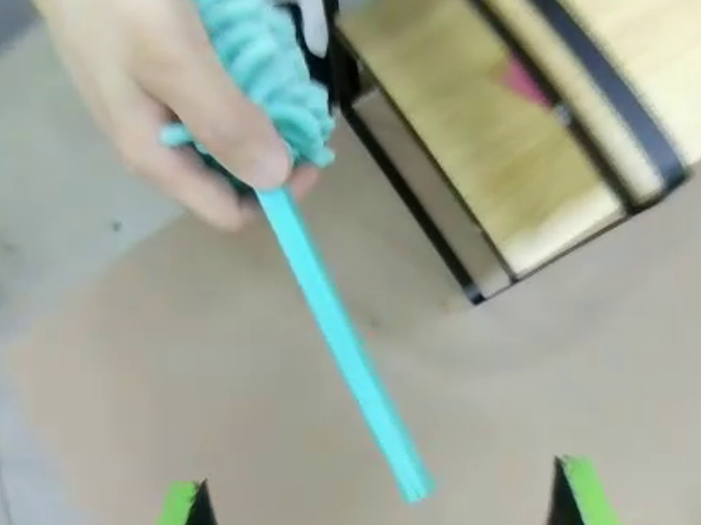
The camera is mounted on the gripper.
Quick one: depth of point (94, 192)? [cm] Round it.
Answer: 149 centimetres
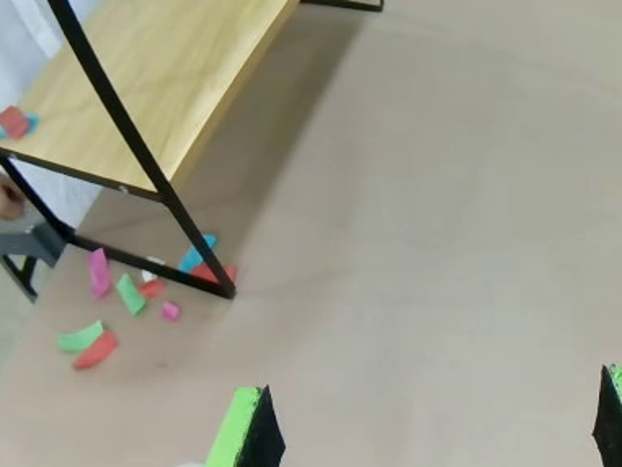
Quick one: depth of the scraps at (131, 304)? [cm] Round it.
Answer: 54 centimetres
